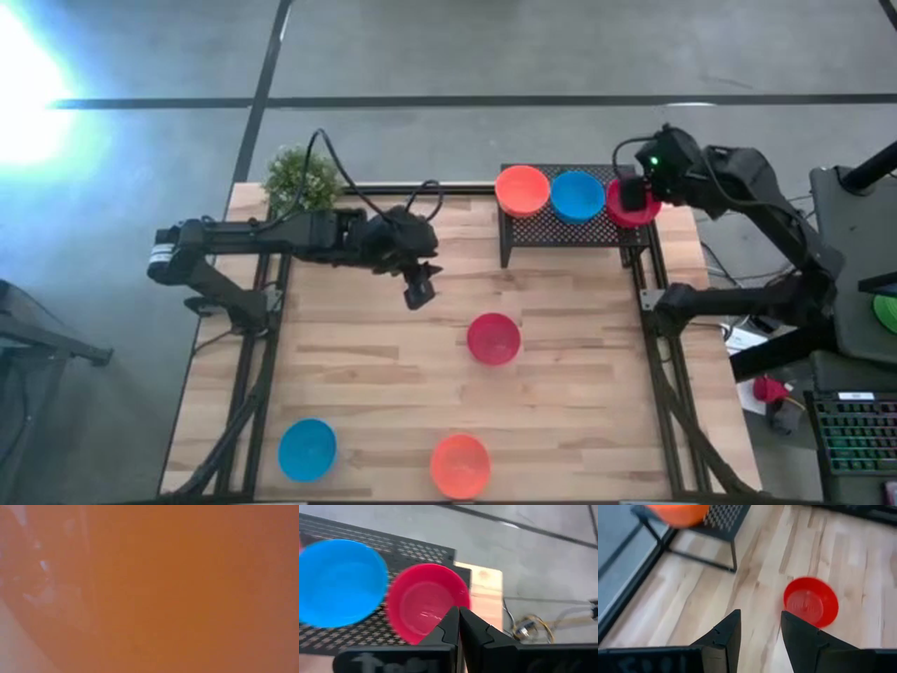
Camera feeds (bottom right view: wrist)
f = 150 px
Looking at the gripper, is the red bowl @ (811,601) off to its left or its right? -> Right.
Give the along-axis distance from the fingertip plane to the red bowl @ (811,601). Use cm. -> 23.8 centimetres.
